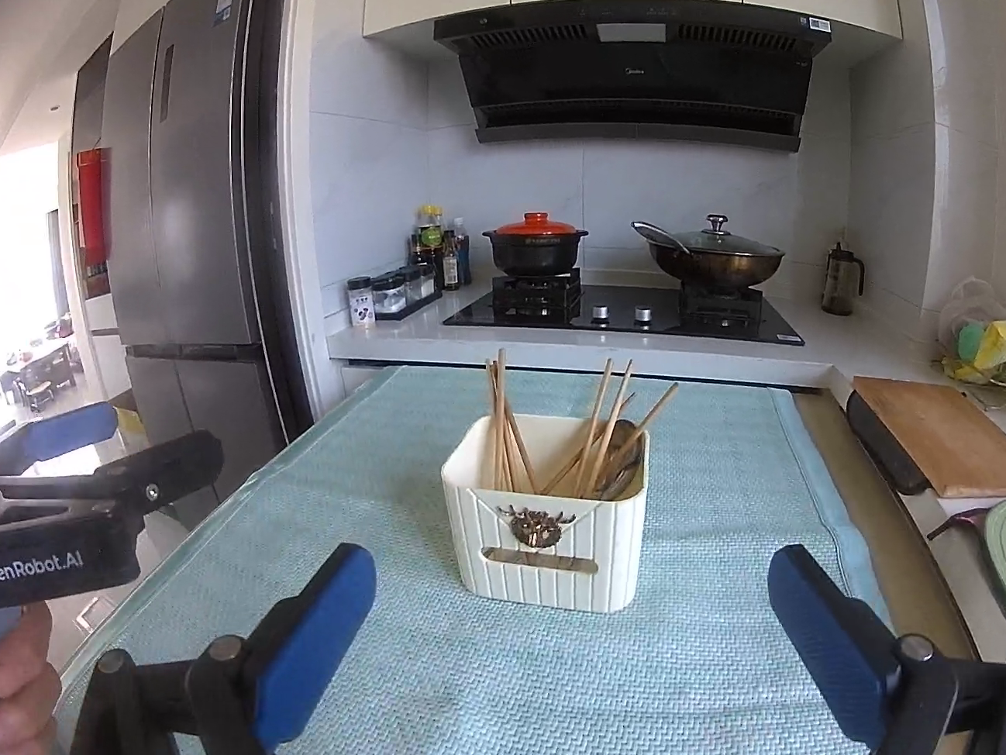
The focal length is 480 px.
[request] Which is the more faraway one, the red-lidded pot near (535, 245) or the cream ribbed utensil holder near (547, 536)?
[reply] red-lidded pot
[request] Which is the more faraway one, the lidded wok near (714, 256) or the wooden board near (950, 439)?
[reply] lidded wok
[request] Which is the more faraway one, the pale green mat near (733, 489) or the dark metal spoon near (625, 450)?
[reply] pale green mat
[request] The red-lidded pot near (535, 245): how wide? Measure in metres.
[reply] 0.21
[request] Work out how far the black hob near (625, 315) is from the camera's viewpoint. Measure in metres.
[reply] 1.02
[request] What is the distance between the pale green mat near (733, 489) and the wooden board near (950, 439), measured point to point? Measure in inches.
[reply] 12
